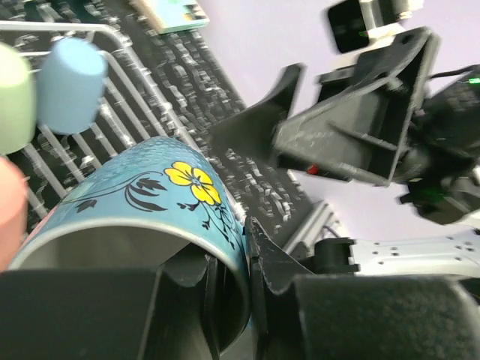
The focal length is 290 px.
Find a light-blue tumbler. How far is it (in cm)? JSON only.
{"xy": [70, 86], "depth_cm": 32.8}
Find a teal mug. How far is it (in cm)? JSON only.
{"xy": [157, 199], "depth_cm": 9.7}
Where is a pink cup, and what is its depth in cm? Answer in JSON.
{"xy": [12, 181], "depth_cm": 21.1}
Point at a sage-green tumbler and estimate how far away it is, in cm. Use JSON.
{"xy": [17, 86], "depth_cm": 27.1}
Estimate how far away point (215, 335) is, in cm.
8.7
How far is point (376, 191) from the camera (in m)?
0.772
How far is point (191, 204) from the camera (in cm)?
10.3
